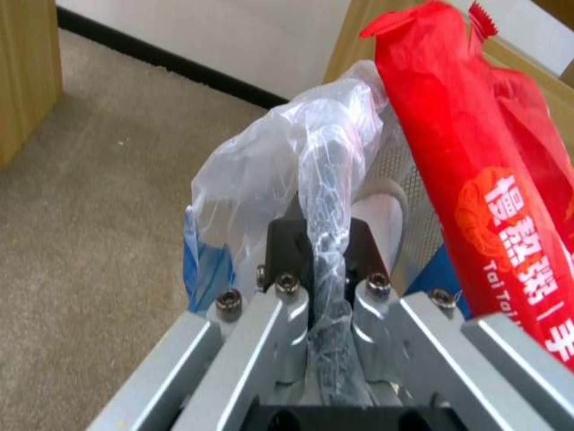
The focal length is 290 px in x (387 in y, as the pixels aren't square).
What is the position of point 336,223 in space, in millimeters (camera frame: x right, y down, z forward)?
(17, 2, 99)

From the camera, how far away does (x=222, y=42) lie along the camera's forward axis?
0.989 metres

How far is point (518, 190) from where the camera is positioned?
0.387 ft

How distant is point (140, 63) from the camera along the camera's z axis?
96.4 centimetres

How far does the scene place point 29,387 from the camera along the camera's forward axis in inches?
15.13

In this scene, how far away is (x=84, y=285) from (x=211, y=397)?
1.768 feet

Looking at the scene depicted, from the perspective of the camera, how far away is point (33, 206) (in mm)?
535

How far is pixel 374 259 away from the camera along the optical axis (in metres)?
0.110

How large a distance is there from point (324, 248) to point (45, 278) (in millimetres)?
553

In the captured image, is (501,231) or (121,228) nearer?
(501,231)

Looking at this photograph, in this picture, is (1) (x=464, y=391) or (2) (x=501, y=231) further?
(2) (x=501, y=231)

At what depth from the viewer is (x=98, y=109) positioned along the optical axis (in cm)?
76.4

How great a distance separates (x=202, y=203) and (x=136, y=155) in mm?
654

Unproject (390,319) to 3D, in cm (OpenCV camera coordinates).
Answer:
(3.1, 2.3, 8.8)

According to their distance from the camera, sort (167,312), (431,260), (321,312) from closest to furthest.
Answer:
(321,312) < (431,260) < (167,312)

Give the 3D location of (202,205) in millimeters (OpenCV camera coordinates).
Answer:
(-45, -5, 157)

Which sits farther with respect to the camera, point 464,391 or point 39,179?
point 39,179

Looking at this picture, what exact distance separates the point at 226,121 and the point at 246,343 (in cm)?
94.5

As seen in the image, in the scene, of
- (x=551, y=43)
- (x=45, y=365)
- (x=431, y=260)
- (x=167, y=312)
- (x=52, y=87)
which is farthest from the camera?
(x=551, y=43)

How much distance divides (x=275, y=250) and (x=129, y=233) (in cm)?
56.5

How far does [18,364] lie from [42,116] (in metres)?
0.470

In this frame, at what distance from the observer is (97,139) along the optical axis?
700mm

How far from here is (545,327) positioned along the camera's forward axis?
121mm
